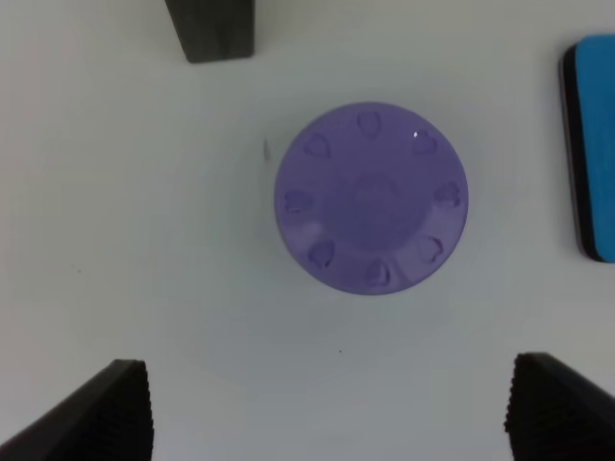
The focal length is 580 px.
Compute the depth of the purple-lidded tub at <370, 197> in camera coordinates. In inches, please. 8.7 in.
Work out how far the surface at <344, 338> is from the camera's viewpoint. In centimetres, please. 27.1 cm.
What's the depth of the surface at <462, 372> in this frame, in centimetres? 27.5 cm.
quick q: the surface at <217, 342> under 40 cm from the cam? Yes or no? Yes.
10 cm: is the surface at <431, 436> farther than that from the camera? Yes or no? Yes.
